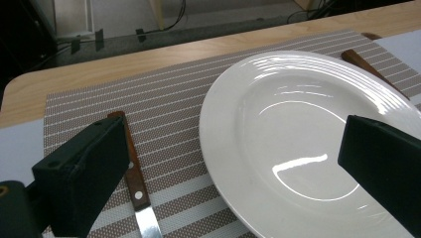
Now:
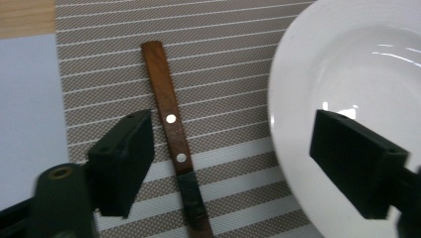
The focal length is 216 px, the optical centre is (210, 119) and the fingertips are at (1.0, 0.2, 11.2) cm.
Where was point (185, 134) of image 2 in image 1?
[144, 178]
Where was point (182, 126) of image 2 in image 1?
[140, 171]
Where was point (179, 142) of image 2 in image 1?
[137, 183]
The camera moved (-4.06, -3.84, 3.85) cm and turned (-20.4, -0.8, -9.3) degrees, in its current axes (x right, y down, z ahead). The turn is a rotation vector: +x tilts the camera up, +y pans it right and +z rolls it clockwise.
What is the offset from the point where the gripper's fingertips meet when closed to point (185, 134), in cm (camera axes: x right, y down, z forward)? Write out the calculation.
In image 1: (144, 178)
Lens distortion: small
Without the rotation = (144, 178) rotated by (20.4, 0.8, 9.3) degrees = (147, 89)
Parallax in y = 89 - 134 = -45 px
Pixels from centre = 89 - 119 = -30 px
Depth = (focal length × move down - pixels from centre × move ahead) / parallax = (216 × (-3.84) - (-30) × 3.85) / (-45) = (-829.44 - (-115.5)) / (-45) = -713.94 / (-45) = 15.9 cm
Right of the camera = (x - centre x) × depth / focal length = (185 - 210) × 15.9 / 216 = -1.8 cm
Down from the camera = (y - centre y) × depth / focal length = (134 - 119) × 15.9 / 216 = 1.1 cm
Offset = (right, down, depth) - fingertips = (-1.8, 1.1, 15.9) - (1.0, 0.2, 11.2) = (-2.8, 0.9, 4.7) cm
Between the fingers? no
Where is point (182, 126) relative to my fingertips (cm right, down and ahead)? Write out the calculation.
In image 1: (140, 171)
Lens distortion: small
Without the rotation = (140, 171) rotated by (20.4, 0.8, 9.3) degrees = (143, 82)
Parallax in y = 82 - 126 = -44 px
Pixels from centre = 82 - 119 = -37 px
Depth = (focal length × move down - pixels from centre × move ahead) / parallax = (216 × (-3.84) - (-37) × 3.85) / (-44) = (-829.44 - (-142.45)) / (-44) = -686.99 / (-44) = 15.6 cm
Right of the camera = (x - centre x) × depth / focal length = (182 - 210) × 15.6 / 216 = -2.0 cm
Down from the camera = (y - centre y) × depth / focal length = (126 - 119) × 15.6 / 216 = 0.5 cm
Offset = (right, down, depth) - fingertips = (-2.0, 0.5, 15.6) - (1.0, 0.2, 11.2) = (-3.0, 0.3, 4.4) cm
Between the fingers? no
